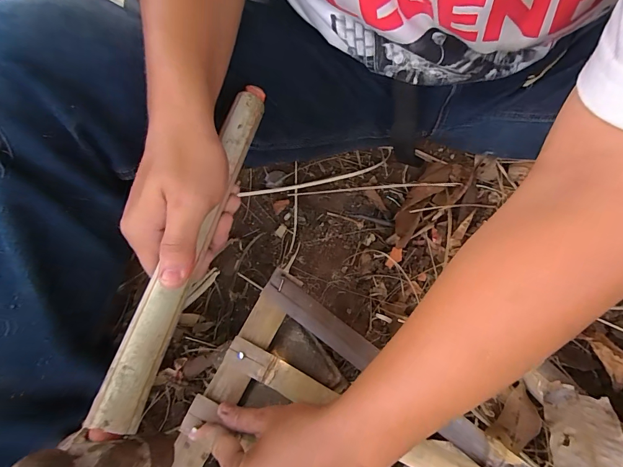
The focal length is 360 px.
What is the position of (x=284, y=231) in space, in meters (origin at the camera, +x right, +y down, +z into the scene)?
(-0.035, -0.002, 0.481)

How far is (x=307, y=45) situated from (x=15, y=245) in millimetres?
290

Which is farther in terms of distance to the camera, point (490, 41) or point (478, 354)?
point (490, 41)

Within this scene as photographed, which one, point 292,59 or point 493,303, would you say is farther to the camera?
point 292,59

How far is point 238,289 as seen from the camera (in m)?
0.450

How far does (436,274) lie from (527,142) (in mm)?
207

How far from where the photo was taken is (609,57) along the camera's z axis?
0.148 meters

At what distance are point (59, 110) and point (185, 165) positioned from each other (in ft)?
0.407

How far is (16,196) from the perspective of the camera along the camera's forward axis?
259 millimetres

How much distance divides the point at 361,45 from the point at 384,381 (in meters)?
0.268

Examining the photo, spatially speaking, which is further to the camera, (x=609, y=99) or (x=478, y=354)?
(x=478, y=354)

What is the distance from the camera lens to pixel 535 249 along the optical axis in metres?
0.165

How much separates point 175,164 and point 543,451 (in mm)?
428

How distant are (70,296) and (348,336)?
0.765 feet

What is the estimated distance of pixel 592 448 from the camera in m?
0.296

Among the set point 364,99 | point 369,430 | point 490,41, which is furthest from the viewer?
point 364,99

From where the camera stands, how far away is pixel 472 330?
180 millimetres

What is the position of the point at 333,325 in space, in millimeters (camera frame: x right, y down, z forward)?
(22, 88, 335)

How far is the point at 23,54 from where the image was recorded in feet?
0.856

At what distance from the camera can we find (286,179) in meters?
0.514

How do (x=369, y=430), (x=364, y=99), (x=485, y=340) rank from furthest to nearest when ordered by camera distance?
(x=364, y=99)
(x=369, y=430)
(x=485, y=340)

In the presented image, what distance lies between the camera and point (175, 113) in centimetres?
22.8

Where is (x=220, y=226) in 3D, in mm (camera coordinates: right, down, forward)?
(-64, -4, 258)
